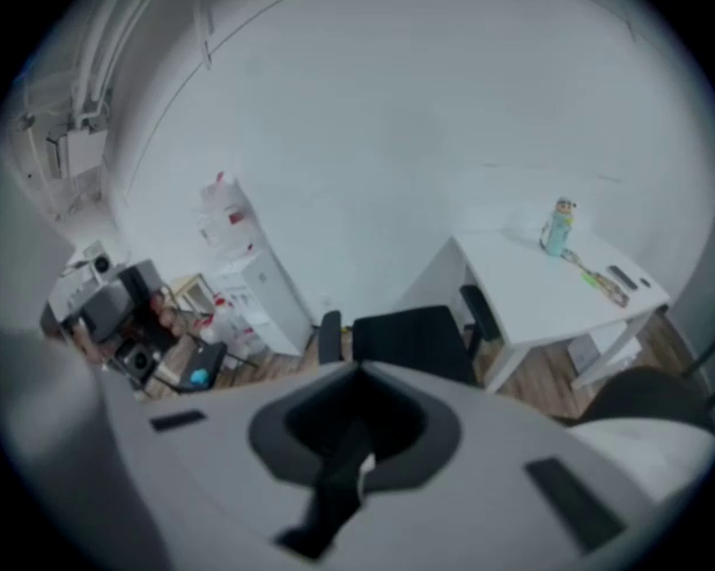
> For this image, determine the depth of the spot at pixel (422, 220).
30 inches
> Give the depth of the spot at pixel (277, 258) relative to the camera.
43 inches
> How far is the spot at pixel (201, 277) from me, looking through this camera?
59 inches
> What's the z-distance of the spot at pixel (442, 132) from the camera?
20 inches
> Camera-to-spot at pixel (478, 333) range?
24 inches
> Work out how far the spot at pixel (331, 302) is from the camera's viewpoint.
49 inches
